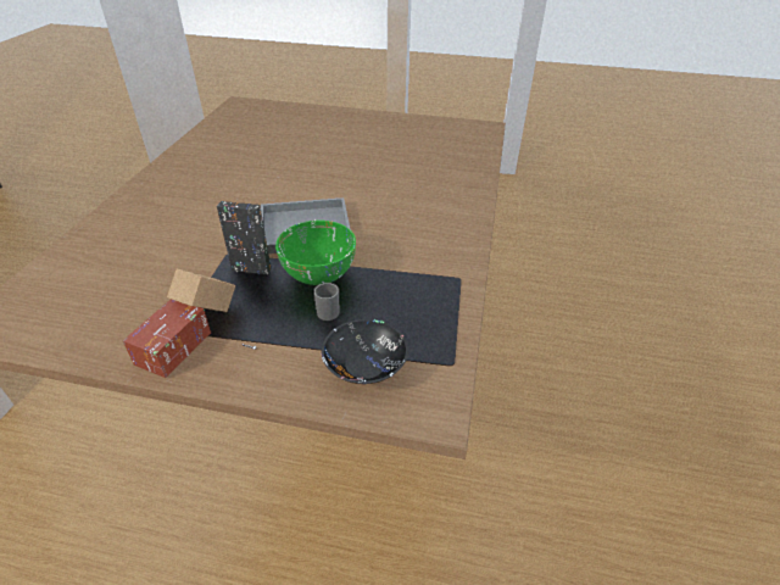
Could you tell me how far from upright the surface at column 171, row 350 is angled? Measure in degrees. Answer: 1
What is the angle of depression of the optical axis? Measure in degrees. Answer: 41
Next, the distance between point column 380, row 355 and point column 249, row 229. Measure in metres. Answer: 0.330
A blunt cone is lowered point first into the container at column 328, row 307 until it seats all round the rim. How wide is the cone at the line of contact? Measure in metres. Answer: 0.037
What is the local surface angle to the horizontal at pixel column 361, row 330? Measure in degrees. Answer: 47
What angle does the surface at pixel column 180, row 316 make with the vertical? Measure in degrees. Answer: 90
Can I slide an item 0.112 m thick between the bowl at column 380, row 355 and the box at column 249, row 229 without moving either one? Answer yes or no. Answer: yes
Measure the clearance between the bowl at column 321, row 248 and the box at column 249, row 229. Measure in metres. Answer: 0.022
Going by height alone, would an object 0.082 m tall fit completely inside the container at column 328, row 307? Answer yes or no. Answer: no
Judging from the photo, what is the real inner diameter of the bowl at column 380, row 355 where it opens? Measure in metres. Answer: 0.124
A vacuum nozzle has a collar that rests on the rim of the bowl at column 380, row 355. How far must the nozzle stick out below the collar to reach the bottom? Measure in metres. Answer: 0.032
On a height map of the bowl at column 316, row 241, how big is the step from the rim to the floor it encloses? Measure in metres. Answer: 0.070
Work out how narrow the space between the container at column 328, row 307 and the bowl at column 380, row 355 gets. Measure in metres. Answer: 0.054
